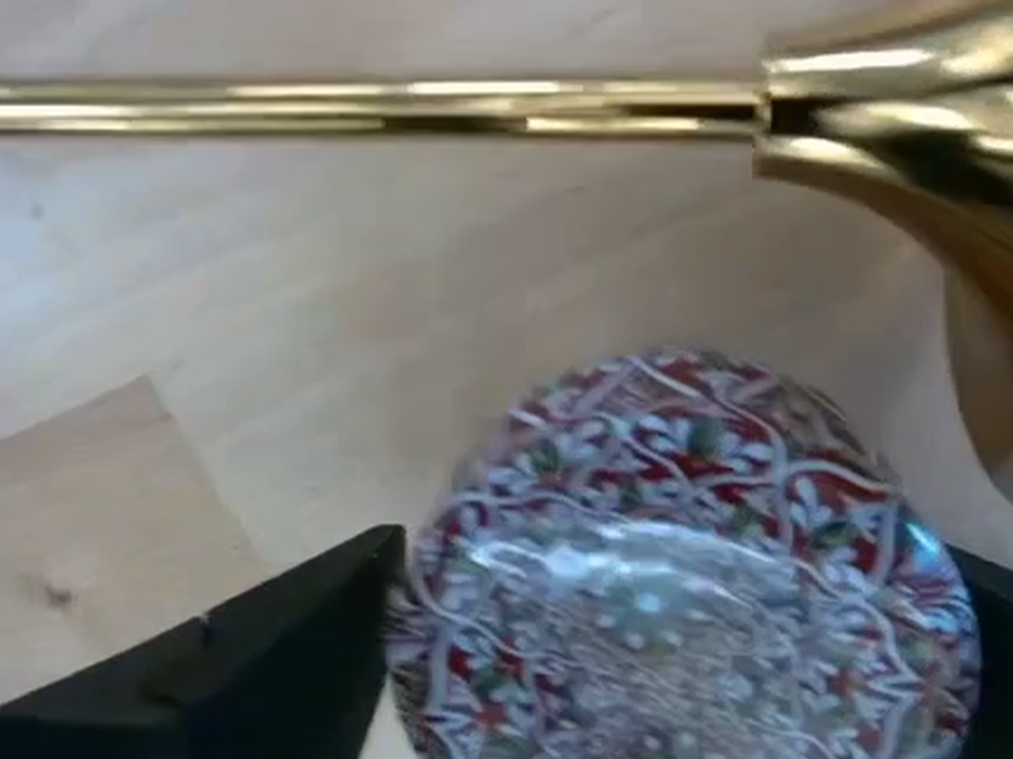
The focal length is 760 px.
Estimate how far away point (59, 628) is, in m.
0.134
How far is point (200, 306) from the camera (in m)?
0.110
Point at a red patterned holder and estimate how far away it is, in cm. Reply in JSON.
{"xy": [687, 663], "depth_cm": 8.1}
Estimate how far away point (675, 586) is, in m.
0.078
